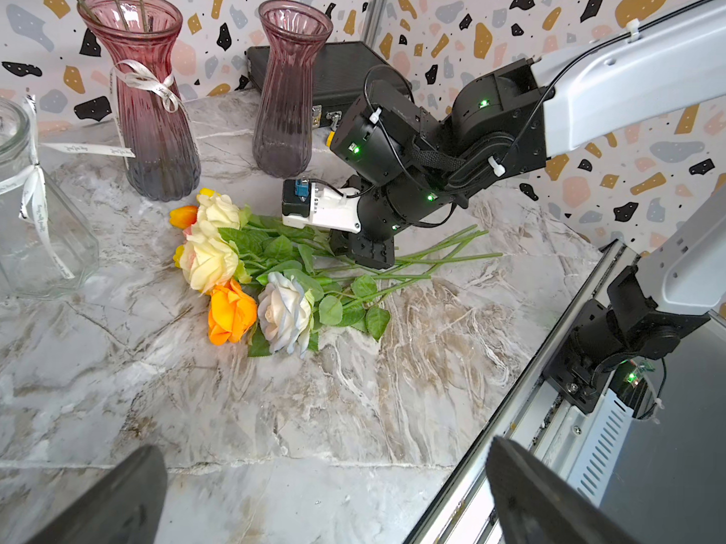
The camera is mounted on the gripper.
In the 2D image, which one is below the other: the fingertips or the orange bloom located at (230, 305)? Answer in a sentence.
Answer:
In the 2D image, the fingertips are below the orange bloom located at (230, 305).
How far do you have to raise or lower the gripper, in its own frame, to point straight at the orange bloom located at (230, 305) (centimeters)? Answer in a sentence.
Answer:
Go 11.7 cm down.
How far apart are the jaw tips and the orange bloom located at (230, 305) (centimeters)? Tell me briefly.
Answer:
About 30.4 cm.
